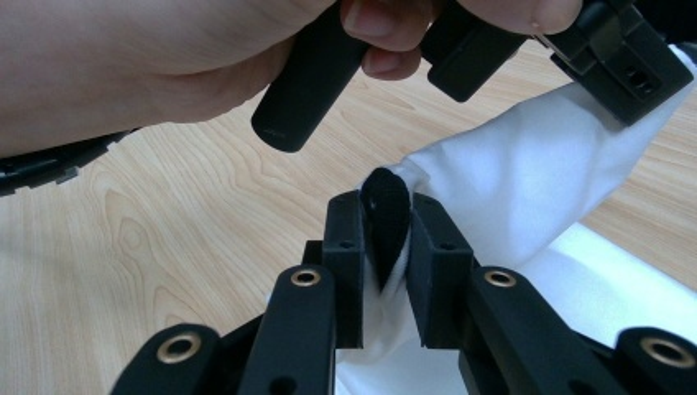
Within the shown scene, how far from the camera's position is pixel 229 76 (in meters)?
0.098

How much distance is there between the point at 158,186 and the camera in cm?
34.3

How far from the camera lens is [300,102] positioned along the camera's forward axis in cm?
12.9

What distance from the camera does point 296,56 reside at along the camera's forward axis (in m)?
0.121

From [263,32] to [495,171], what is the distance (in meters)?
0.087

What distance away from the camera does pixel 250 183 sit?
1.055 feet

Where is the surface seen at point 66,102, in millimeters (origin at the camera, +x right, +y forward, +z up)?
(-69, 86, 23)

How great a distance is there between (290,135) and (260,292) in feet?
0.450

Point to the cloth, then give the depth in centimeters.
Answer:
(528, 183), 12.4 centimeters

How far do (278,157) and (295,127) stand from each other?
0.212 metres

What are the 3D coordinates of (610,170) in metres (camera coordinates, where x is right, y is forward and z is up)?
(0.107, 0.145, 0.011)

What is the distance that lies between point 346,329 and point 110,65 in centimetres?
7.9

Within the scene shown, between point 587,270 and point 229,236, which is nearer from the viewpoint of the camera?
point 587,270

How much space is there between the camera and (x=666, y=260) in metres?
0.207

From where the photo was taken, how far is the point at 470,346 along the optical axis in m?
0.070

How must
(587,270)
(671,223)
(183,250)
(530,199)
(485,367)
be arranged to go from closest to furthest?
1. (485,367)
2. (530,199)
3. (587,270)
4. (671,223)
5. (183,250)

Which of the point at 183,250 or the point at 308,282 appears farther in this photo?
the point at 183,250

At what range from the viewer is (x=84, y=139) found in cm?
9.8
